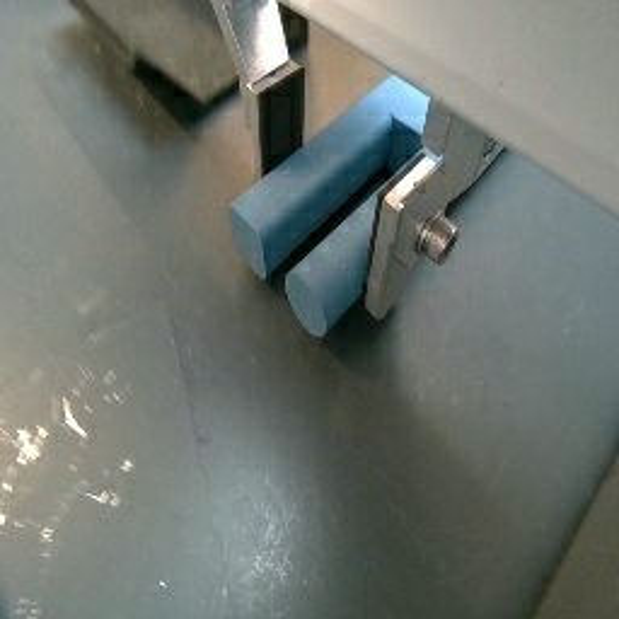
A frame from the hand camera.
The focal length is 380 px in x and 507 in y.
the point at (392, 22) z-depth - 6.5 centimeters.
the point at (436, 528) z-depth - 11.6 centimeters.
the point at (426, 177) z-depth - 10.2 centimeters.
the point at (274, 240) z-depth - 13.6 centimeters.
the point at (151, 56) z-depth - 21.0 centimeters.
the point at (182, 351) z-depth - 14.3 centimeters.
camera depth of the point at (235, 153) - 18.8 centimeters.
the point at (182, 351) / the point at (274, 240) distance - 4.7 centimeters.
